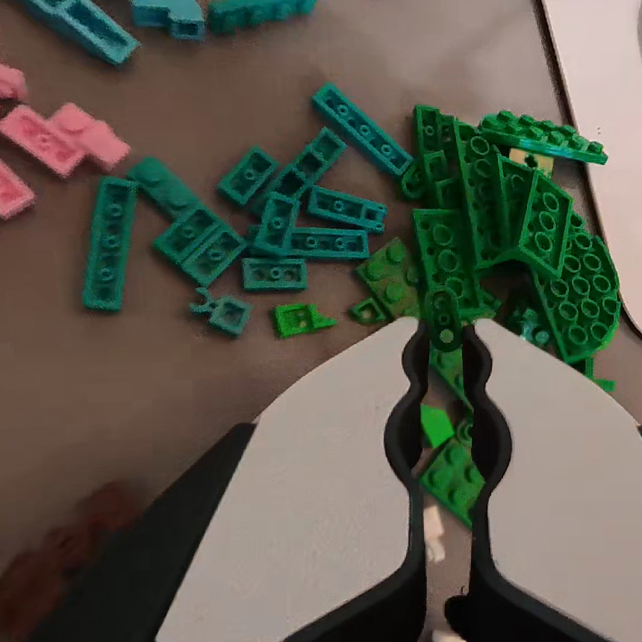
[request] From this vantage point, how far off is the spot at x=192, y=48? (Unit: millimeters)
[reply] 178
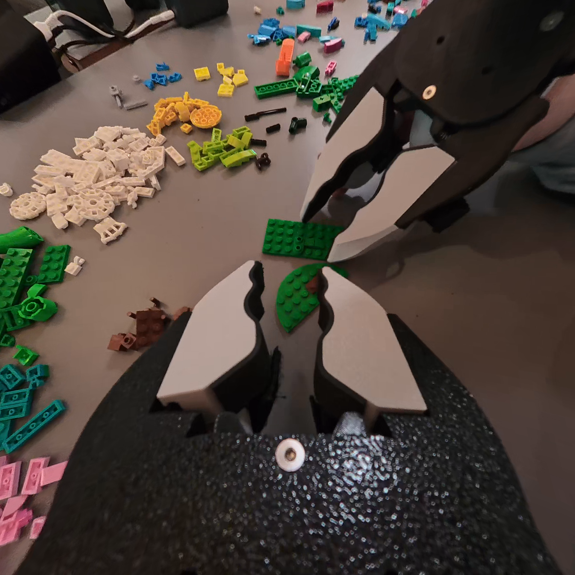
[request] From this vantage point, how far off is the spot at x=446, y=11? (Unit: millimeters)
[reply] 117
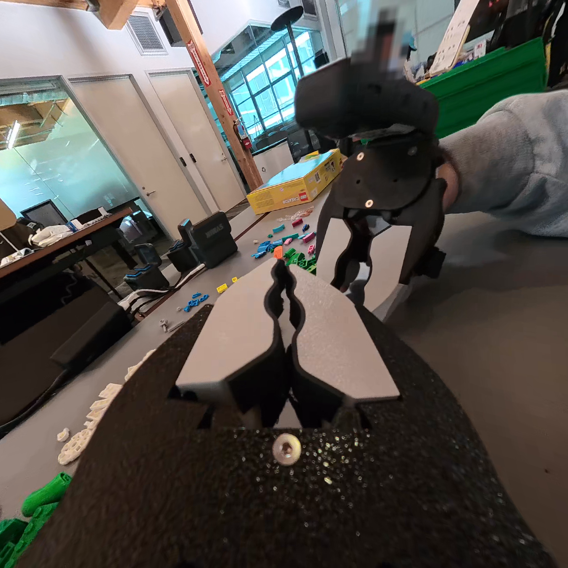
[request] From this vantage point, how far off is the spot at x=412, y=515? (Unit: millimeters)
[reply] 41
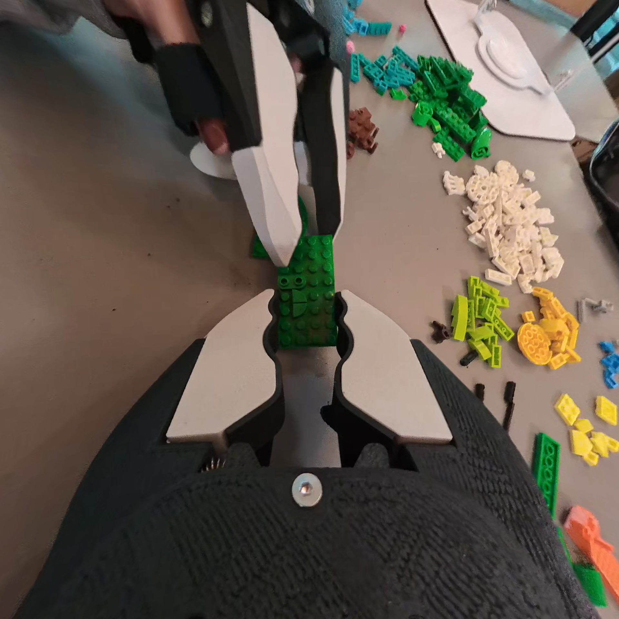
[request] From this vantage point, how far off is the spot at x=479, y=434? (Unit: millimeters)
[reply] 63
